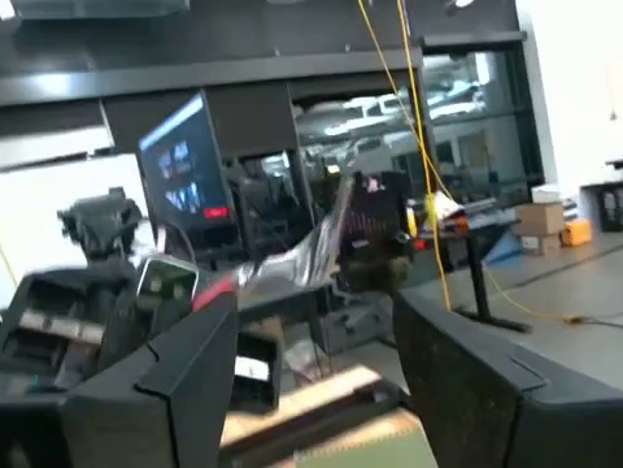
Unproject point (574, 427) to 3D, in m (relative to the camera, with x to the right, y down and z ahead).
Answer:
(0.031, 0.023, 0.052)

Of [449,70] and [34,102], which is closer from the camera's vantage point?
[34,102]

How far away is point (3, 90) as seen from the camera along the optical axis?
262.7cm

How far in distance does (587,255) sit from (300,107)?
323.7 centimetres

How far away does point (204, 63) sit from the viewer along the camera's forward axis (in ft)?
10.556

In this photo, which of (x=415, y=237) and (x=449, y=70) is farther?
(x=449, y=70)

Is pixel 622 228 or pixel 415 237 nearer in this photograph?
pixel 415 237

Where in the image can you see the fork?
[292,271]

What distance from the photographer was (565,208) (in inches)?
183.98

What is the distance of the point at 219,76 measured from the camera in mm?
3273

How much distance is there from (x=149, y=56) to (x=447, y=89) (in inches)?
112.51

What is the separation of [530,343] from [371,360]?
3.345 ft

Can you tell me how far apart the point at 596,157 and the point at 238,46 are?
151.45 inches

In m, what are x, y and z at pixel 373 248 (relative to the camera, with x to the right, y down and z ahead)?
(0.359, 0.088, 2.539)

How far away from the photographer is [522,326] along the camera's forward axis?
10.098ft

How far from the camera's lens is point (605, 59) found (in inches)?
172.36

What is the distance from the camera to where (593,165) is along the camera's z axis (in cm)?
462.7

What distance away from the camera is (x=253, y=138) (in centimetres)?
346.3
